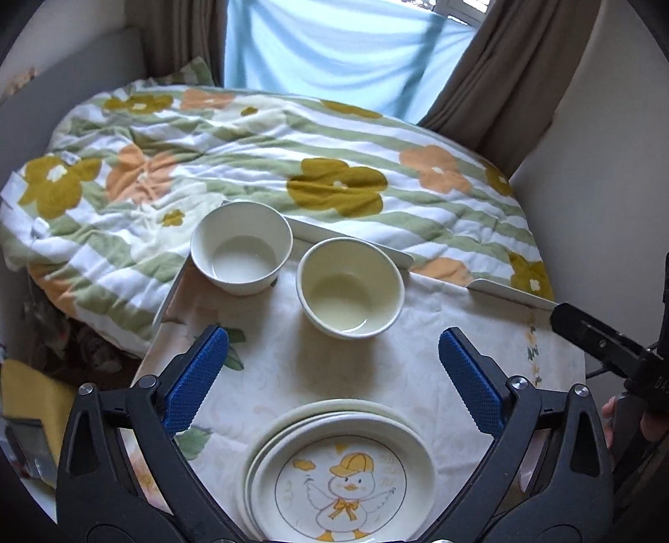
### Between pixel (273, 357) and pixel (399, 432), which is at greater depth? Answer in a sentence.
Between pixel (273, 357) and pixel (399, 432), the more distant from the lens is pixel (273, 357).

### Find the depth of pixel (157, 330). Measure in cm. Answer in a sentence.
The camera is separated from pixel (157, 330) by 21 cm.

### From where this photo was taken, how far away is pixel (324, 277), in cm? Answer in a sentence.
The depth at pixel (324, 277) is 30 cm.

